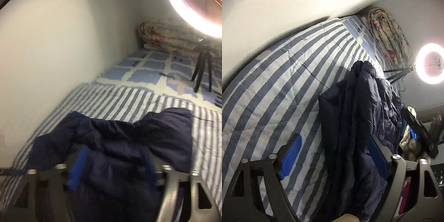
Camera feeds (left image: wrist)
Prompt: Distance of the spot at (60,167) relative to the rolled floral quilt located at (171,37)?
Response: Around 926 mm.

Prompt: Between the spot at (87,79) and the white wall located at (43,59), how far is it?
Response: Around 240 mm.

Prompt: Is the white wall located at (43,59) nearer the camera than the rolled floral quilt located at (171,37), or is it the reverse?
Response: The white wall.

Prompt: Report the depth value at the spot at (60,167).
Response: Around 70 mm.

Prompt: When you look at this photo, can you tell me which of the two, the spot at (87,79) or the spot at (101,89), is positioned farther away from the camera that took it?
Response: The spot at (87,79).

Prompt: Compute the depth of the spot at (125,110) in camera coordinates.
Response: Around 277 mm.

Prompt: which is deeper the spot at (39,95) or the spot at (157,105)
Response: The spot at (39,95).

Prompt: need distance the spot at (157,105) to the spot at (39,95)
Response: Around 392 mm.

